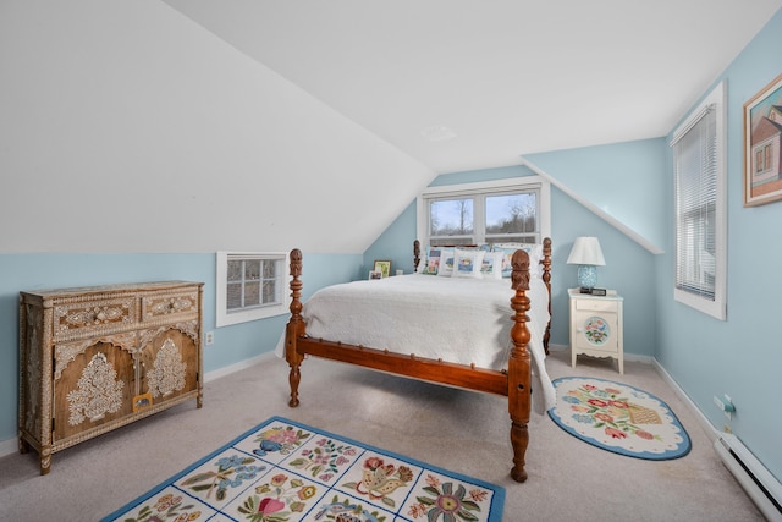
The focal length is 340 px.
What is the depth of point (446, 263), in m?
3.905
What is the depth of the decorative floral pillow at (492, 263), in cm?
362.7
